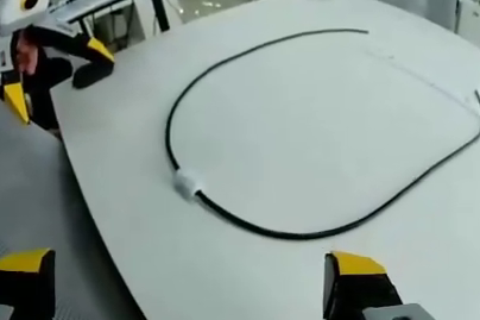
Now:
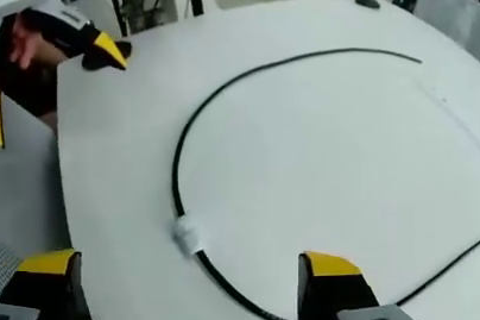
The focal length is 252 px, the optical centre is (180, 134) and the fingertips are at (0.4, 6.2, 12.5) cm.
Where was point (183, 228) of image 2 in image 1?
[181, 177]
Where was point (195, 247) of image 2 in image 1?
[194, 189]
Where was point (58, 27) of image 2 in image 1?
[56, 38]
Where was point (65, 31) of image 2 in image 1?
[62, 40]
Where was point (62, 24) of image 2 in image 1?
[59, 35]
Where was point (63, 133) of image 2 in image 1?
[68, 137]
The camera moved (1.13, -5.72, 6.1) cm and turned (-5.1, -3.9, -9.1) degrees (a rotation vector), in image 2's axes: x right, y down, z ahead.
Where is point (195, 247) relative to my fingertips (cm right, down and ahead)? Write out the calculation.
Same point in image 1: (194, 189)
Lens distortion: too large to triangulate
Estimated depth ≈ 18.4 cm
Right of the camera ≈ 1.2 cm
Down from the camera ≈ 8.9 cm
From the fingertips = (right, down, depth) - fingertips = (1.2, 8.9, 18.4) - (0.4, 6.2, 12.5) = (0.8, 2.7, 5.9) cm
Between the fingers? no
